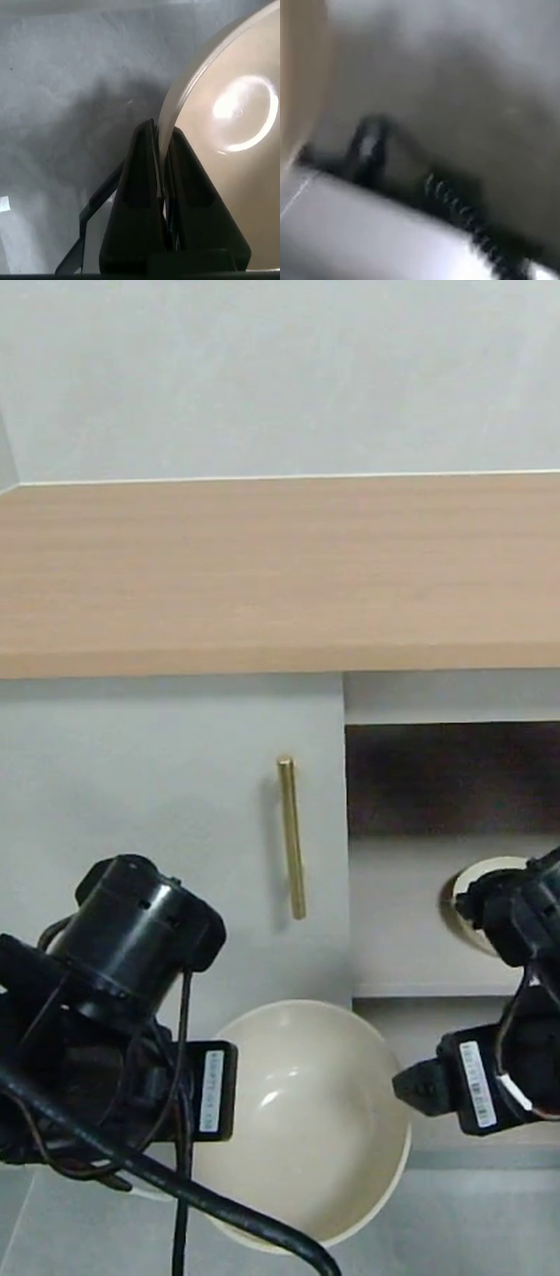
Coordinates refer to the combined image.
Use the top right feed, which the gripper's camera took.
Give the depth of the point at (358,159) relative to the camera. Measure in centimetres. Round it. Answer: 49 centimetres.
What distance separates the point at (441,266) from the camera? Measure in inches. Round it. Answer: 18 inches.
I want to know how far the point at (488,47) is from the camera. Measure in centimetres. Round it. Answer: 67 centimetres.
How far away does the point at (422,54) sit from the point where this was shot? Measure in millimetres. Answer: 691 millimetres.
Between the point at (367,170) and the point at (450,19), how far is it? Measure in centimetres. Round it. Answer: 26 centimetres.
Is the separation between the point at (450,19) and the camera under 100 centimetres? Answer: Yep.
